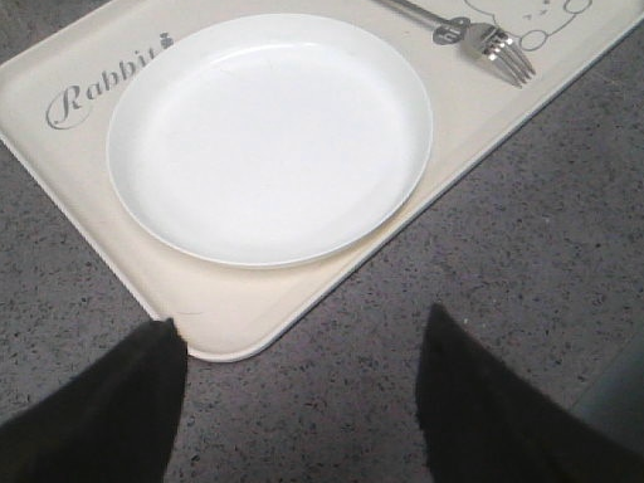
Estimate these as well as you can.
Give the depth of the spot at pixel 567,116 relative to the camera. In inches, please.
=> I'd estimate 14.3 inches.
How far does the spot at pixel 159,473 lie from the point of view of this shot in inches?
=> Depth: 4.2 inches.
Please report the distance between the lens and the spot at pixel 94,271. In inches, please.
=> About 12.9 inches from the camera.
